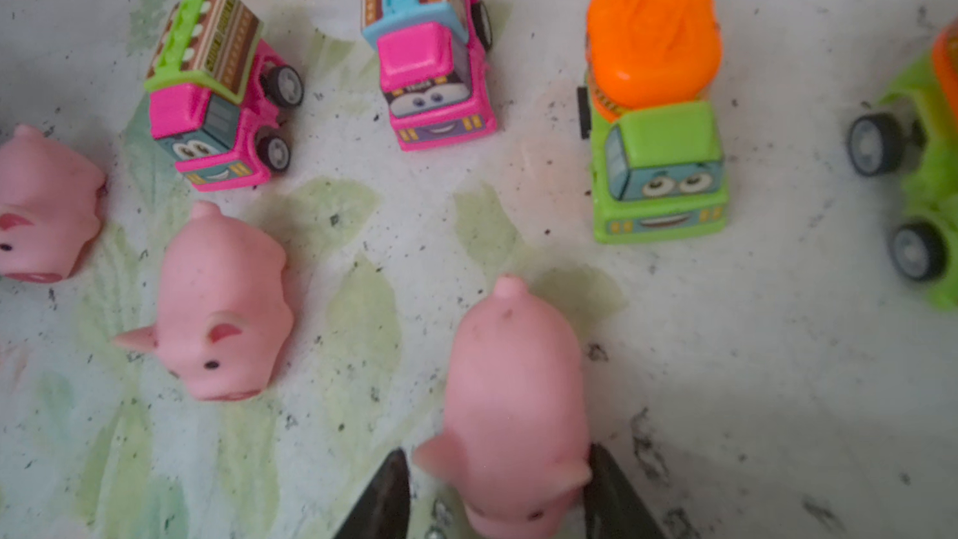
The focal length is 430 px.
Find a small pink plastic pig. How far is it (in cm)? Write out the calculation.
Position in the image: (510, 449)
Edge pixels: (446, 387), (588, 438)
Span in the image = √((588 - 446)² + (438 - 387)²) = 151 px
Real span ≈ 3.0 cm
Distance = focal length × real span / span in the image = 430 × 3.0 / 151 = 8.5 cm
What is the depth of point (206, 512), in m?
0.121
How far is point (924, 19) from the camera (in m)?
0.106
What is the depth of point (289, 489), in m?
0.116
